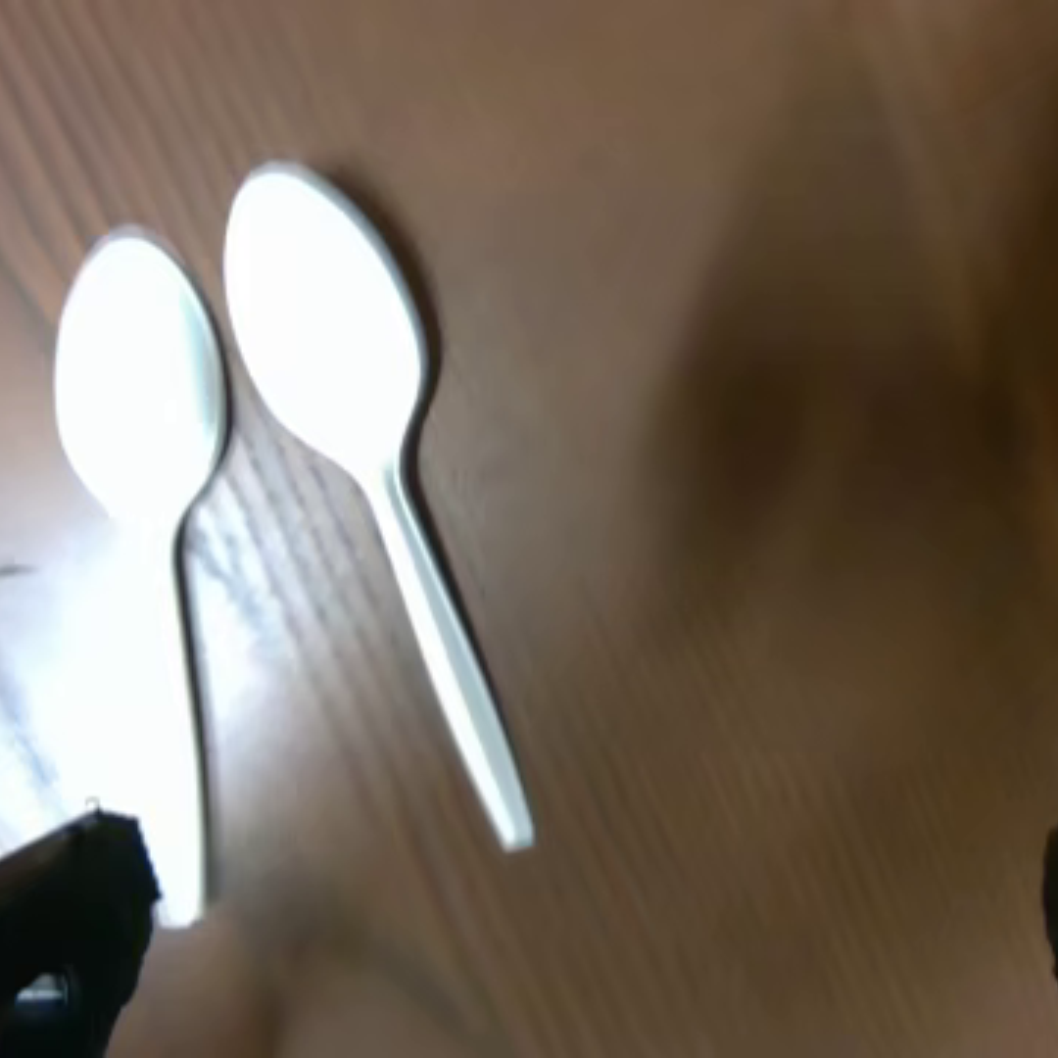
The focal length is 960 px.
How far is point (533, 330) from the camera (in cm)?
22.1
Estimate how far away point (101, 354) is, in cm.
21.7
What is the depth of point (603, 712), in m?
0.240
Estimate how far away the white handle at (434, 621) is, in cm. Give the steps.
Physical size ~ 10.2 cm
Edge pixels: (376, 476), (525, 847)
Apparent size = sqrt((525 - 376)**2 + (847 - 476)**2) = 400 px
Depth = focal length * physical size / apparent size = 960 * 10.2 / 400 = 24.5 cm
